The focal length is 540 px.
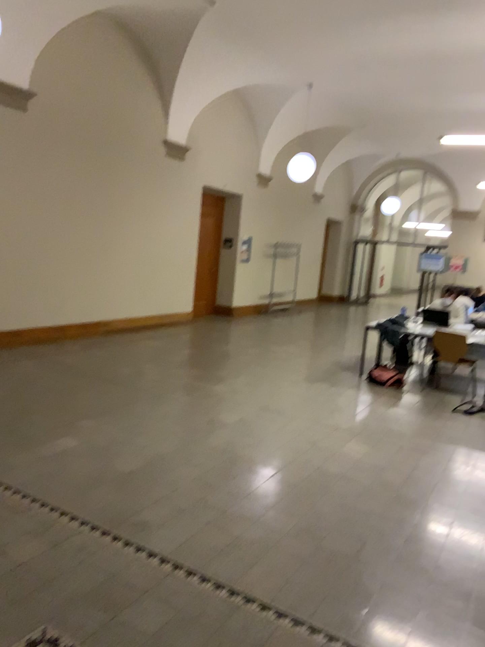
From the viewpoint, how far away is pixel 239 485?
352cm

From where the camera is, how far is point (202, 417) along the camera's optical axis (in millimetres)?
4664

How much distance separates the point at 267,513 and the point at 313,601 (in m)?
0.78

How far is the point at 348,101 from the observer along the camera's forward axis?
493cm

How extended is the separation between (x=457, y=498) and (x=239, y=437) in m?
1.65

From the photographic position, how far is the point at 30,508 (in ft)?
9.83

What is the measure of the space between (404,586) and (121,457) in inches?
79.0

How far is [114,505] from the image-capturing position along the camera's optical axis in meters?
3.10

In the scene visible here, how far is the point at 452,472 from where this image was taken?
4.06 metres

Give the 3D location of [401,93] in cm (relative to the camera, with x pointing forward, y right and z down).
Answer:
(430, 128, -179)

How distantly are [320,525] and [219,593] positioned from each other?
0.88 m

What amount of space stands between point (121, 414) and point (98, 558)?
202 centimetres

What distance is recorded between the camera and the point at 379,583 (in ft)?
8.61

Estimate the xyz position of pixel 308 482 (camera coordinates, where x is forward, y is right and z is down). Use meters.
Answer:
(3.66, 0.45, 1.13)

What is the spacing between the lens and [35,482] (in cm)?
329

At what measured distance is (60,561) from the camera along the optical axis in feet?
8.36

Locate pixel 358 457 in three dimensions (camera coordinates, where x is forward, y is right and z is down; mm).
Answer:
(4168, 910, 1095)

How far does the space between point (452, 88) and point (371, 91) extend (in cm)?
76
